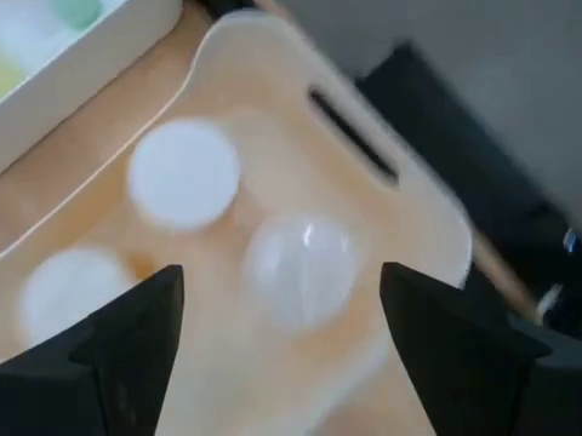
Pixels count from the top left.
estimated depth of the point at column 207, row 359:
20 cm.
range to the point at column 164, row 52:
21 cm.
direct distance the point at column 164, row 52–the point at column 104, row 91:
4 cm.
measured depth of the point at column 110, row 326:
7 cm.
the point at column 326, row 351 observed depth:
21 cm.
